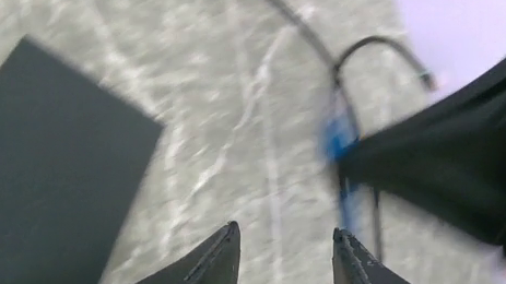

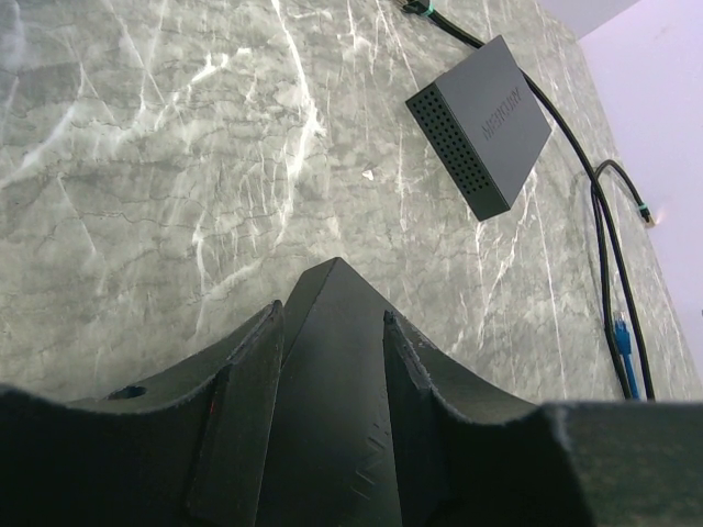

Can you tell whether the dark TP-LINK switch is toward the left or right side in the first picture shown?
left
